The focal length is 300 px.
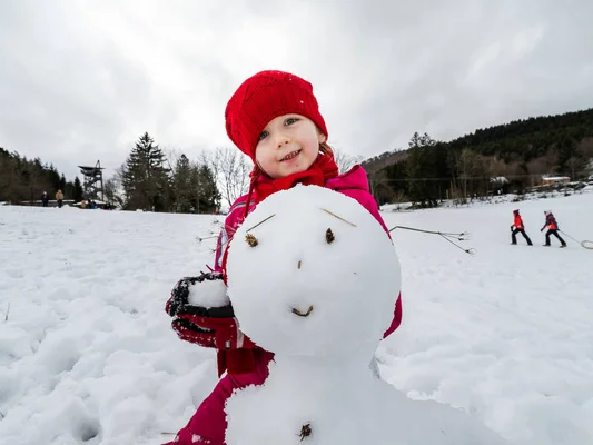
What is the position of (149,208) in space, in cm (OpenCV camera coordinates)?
(-1676, -161, 3326)

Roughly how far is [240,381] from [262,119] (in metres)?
1.07

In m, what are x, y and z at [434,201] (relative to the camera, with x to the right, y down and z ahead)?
(16.30, -2.47, 35.43)

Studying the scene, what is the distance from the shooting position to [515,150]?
52.3 metres

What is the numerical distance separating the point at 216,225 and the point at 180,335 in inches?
14.1

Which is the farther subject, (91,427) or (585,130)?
(585,130)

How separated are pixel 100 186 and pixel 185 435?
2110 inches

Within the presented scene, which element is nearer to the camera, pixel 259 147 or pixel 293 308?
pixel 293 308

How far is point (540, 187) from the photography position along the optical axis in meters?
36.5

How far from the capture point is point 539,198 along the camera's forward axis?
3121 centimetres

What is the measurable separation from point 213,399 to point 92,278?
3496 millimetres

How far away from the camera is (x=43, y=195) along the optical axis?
2226 centimetres

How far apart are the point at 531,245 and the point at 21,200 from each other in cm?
4007

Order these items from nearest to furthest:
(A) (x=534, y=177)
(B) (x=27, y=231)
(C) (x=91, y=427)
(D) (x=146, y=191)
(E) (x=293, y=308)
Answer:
(E) (x=293, y=308) < (C) (x=91, y=427) < (B) (x=27, y=231) < (D) (x=146, y=191) < (A) (x=534, y=177)

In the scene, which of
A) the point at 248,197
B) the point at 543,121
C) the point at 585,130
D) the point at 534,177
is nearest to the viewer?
the point at 248,197

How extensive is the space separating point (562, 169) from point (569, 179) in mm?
2414

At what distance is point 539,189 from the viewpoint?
1412 inches

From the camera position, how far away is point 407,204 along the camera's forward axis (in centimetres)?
3864

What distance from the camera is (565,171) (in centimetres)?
4197

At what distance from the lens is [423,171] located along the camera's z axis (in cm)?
3547

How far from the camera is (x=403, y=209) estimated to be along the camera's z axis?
36.5 metres

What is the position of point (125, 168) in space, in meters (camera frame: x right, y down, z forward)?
(-24.32, -7.67, 41.30)
